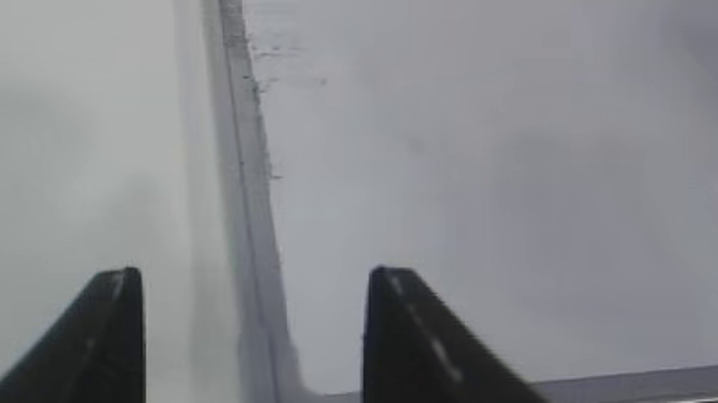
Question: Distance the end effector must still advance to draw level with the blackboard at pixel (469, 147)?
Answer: 246 millimetres

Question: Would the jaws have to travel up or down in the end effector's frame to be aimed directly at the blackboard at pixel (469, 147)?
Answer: Down

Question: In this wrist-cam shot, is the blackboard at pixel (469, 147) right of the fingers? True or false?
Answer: True

